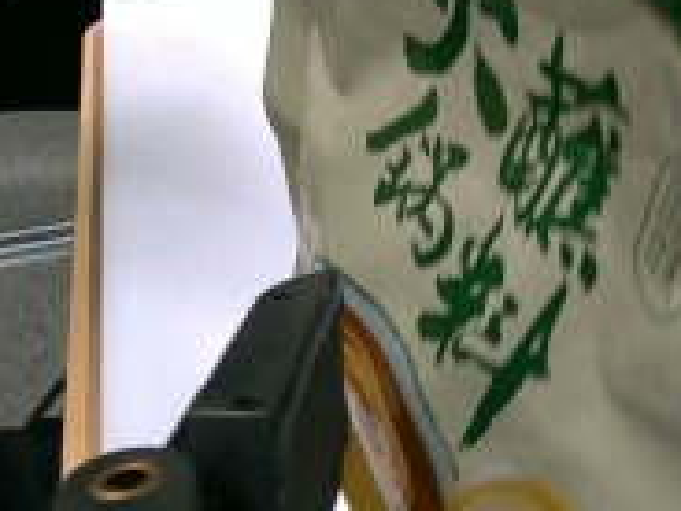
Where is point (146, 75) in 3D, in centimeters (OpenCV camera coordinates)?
(-9.1, -8.6, 40.3)

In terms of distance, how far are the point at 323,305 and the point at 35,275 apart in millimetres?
1307

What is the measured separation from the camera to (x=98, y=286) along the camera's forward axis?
29.9 cm

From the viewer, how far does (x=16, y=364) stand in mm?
1181

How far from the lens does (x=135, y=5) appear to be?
46.0 cm

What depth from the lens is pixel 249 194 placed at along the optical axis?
32.7 centimetres

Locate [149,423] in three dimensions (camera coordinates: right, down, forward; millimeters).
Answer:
(-56, 51, 249)

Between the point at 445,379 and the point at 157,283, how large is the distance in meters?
0.200

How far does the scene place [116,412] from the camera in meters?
0.255

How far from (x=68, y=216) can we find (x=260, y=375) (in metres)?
1.397

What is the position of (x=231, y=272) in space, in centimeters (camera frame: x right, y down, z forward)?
(-3.8, 0.6, 29.5)

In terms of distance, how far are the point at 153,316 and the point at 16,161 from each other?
4.506ft

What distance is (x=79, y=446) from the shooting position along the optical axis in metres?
0.249

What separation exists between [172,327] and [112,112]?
0.474 ft

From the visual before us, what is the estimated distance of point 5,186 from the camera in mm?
1482

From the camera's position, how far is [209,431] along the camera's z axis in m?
0.073

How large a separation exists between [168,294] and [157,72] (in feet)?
0.509

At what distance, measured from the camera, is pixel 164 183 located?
1.110 feet

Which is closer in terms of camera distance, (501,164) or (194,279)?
(501,164)
